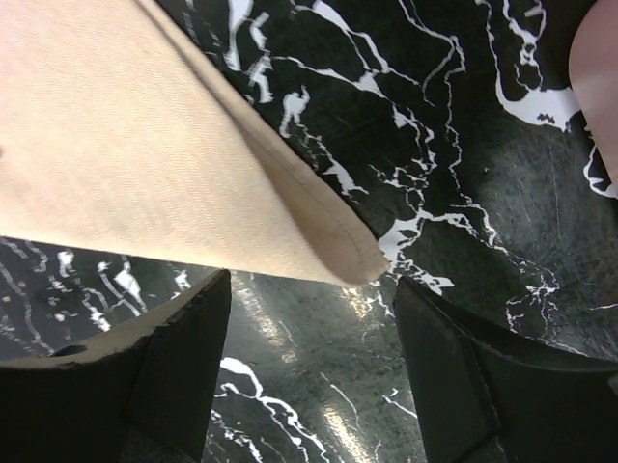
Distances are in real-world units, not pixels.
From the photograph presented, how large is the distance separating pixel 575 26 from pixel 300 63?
103mm

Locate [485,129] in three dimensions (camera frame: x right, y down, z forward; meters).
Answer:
(0.071, -0.043, 0.154)

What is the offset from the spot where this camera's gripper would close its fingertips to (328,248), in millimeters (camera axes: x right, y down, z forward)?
(10, -13, 40)

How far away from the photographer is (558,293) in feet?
0.565

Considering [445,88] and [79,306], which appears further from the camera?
[79,306]

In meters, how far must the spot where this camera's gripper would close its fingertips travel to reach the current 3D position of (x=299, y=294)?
0.063

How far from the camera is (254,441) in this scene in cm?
27.2

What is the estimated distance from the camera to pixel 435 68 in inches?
5.92

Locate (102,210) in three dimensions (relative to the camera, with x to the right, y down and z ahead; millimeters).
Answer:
(-120, -14, 215)

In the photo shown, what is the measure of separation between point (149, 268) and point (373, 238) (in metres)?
0.140

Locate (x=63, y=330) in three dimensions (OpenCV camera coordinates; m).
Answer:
(-0.187, 0.071, 0.280)

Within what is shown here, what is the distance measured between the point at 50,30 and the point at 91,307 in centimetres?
17.2

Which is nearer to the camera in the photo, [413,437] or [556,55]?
[556,55]

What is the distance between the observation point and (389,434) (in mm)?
234

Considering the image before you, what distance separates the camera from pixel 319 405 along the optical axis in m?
0.240

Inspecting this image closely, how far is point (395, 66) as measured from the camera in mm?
154

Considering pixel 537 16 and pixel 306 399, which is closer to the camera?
pixel 537 16

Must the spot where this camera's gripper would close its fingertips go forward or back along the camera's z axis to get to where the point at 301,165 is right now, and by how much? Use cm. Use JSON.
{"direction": "forward", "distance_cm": 3.1}

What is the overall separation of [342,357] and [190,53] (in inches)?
7.01

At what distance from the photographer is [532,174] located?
0.155m

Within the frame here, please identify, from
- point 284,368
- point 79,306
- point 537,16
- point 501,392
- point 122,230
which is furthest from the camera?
point 79,306

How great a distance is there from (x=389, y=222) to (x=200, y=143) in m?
0.100

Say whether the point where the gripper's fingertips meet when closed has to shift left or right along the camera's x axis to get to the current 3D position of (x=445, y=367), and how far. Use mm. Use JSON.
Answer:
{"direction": "right", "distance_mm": 33}

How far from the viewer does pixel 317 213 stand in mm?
186

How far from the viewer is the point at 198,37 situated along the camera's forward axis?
17.0 centimetres

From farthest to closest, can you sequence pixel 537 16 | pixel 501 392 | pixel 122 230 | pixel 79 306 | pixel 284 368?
pixel 79 306, pixel 284 368, pixel 122 230, pixel 537 16, pixel 501 392

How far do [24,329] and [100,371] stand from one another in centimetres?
30.6
